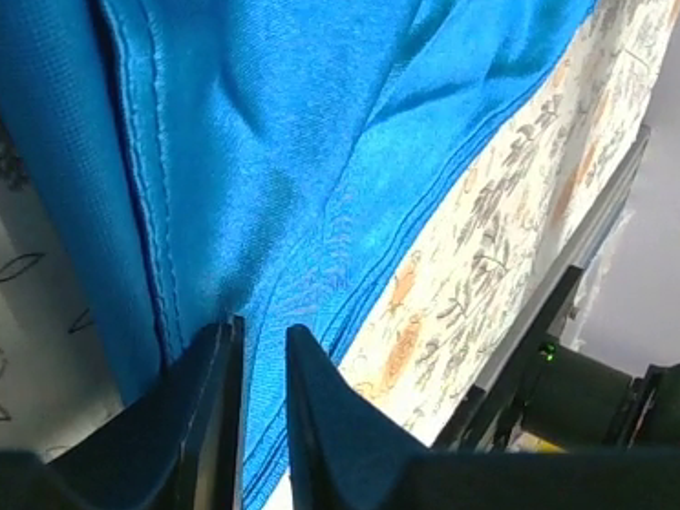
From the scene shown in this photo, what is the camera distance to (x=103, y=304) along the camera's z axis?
0.362ft

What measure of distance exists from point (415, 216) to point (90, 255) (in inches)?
5.09

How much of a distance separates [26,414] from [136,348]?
0.02m

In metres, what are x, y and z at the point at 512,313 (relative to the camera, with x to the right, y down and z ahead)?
(0.096, 0.033, 0.455)

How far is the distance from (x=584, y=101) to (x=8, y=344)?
0.35 m

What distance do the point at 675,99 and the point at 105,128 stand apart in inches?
27.67

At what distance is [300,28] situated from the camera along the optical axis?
5.24 inches

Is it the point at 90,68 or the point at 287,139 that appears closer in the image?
the point at 90,68

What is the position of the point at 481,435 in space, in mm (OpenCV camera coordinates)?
(79, 103, 460)

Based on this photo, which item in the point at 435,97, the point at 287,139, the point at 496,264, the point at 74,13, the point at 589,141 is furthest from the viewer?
the point at 589,141

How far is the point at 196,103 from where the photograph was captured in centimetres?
11.8

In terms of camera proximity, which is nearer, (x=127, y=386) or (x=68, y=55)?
(x=68, y=55)

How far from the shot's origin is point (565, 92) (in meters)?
0.36

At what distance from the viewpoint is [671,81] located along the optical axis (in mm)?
702

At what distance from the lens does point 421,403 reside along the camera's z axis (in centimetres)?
34.0

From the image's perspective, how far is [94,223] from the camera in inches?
3.98

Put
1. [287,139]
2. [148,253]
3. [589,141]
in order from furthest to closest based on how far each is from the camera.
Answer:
[589,141], [287,139], [148,253]

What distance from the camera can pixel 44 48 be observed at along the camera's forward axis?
0.274 ft

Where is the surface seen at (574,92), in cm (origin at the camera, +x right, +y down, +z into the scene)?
(10.8, -7.6, 37.5)

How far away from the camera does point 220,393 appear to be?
0.11 metres

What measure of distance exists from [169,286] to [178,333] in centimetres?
1.0

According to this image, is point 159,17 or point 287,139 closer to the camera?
point 159,17

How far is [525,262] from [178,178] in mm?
337
